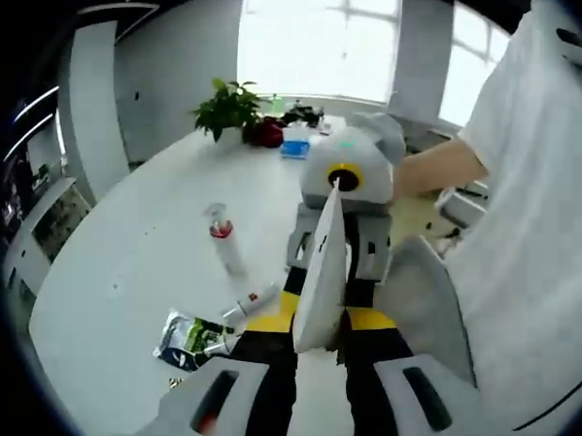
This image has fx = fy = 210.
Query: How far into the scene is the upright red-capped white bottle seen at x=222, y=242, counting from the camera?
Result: 345 mm
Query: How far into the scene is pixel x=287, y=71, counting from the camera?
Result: 1818 mm
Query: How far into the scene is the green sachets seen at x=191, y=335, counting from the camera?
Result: 303 mm
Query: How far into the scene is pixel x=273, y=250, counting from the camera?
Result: 473 mm
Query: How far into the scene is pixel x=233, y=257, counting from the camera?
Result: 378 mm
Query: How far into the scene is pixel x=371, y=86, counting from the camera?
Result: 1773 mm
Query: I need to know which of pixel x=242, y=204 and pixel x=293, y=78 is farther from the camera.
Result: Pixel x=293, y=78
